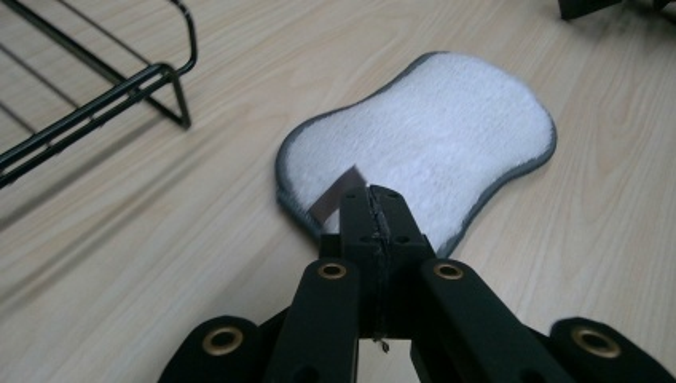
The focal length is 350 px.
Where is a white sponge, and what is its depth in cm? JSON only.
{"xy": [451, 131], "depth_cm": 19.3}
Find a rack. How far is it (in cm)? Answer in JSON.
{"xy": [50, 139], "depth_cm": 11.9}
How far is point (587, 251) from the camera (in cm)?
17.9
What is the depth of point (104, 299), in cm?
13.5
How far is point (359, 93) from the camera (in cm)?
21.2
